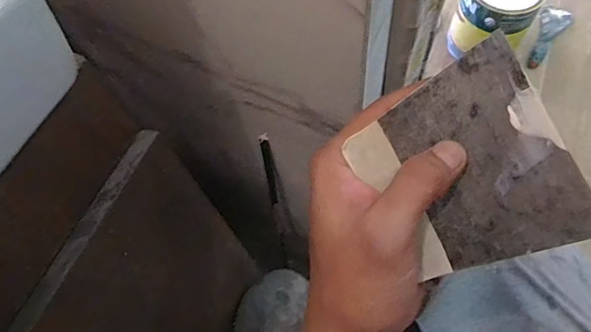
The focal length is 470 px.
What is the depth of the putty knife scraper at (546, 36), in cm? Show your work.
Endpoints: (551, 6), (533, 69)
Physical span: about 16.5 cm
Apparent span = sqrt((551 - 533)^2 + (69 - 6)^2) = 66 px
Distance from the camera = focal length * physical span / apparent span = 470 * 16.5 / 66 = 117.5 cm
